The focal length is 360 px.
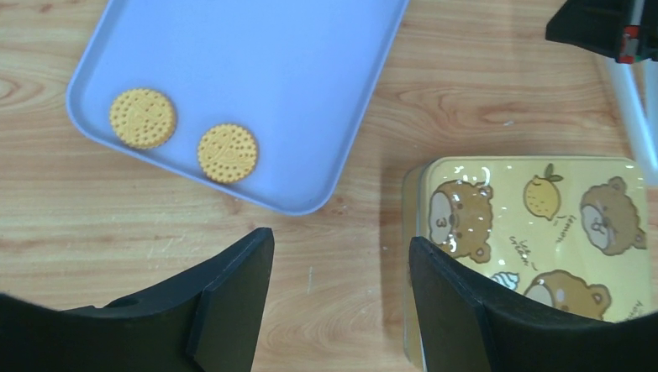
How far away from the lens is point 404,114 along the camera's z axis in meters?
0.330

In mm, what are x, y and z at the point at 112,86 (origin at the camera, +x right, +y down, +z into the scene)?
(-174, -80, 298)

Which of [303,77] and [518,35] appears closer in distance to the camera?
[303,77]

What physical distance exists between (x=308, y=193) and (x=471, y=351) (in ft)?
0.792

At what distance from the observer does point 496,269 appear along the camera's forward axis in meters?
0.265

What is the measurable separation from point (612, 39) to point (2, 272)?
1.509 ft

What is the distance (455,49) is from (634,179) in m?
0.186

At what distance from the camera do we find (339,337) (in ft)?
1.010

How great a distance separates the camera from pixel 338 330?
1.012 feet

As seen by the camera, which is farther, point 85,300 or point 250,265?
point 85,300

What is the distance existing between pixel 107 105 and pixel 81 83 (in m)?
0.024

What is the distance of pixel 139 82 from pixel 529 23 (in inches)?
14.27

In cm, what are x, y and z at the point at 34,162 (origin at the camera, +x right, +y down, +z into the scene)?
(-23.1, -1.8, 29.0)

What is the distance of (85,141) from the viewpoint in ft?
0.971

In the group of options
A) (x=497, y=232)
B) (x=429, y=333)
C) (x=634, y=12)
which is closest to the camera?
(x=429, y=333)

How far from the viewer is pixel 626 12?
19.0 centimetres

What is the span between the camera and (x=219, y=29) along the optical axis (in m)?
0.312

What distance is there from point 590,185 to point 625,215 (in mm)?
38

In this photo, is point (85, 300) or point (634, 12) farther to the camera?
point (85, 300)

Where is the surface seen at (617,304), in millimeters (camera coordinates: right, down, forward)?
(222, 91, 266)

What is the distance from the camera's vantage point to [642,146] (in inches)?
13.33

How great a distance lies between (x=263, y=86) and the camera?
0.312 metres

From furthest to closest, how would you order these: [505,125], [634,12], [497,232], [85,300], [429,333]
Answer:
[505,125] > [85,300] > [497,232] > [634,12] > [429,333]
